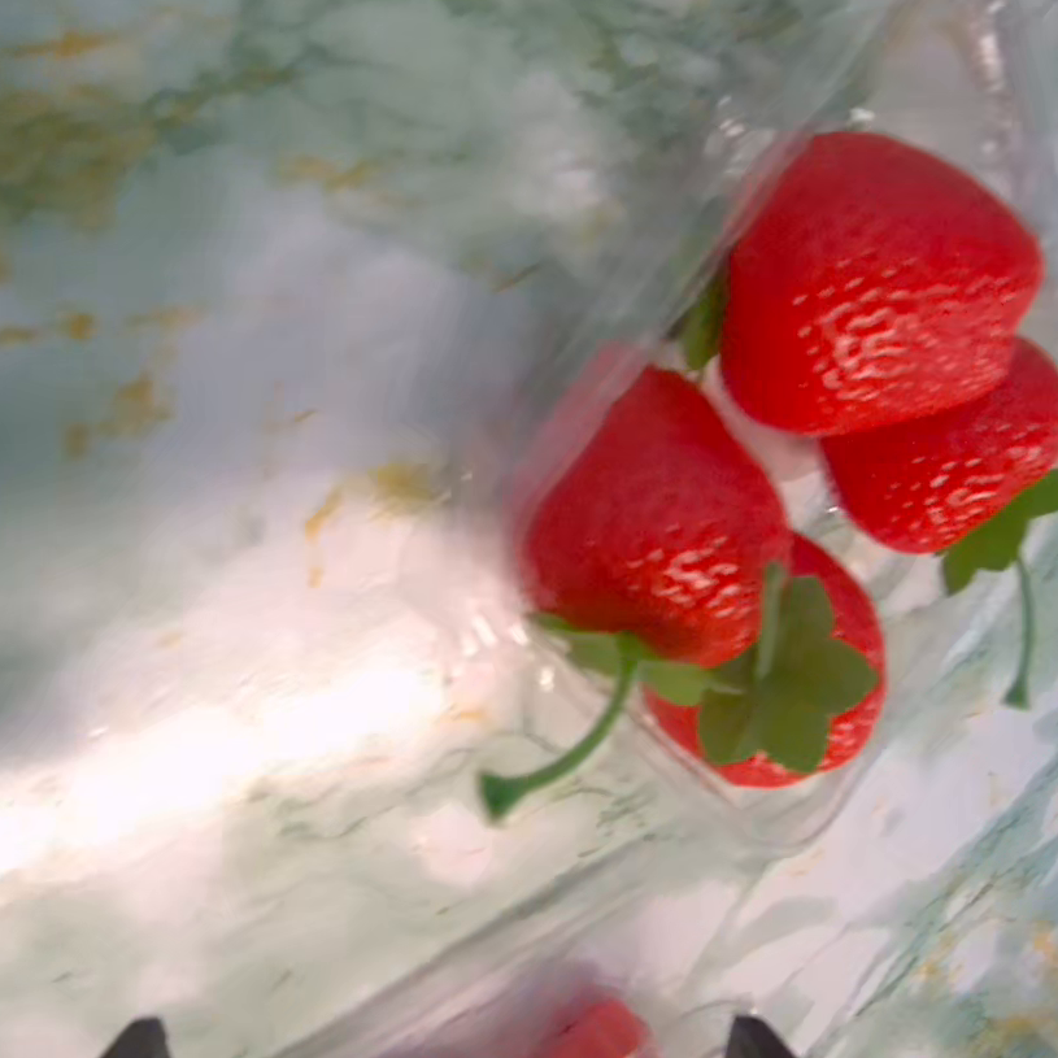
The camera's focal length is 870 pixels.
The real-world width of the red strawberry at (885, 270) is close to 4 cm.
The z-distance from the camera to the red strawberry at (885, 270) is 12 cm.
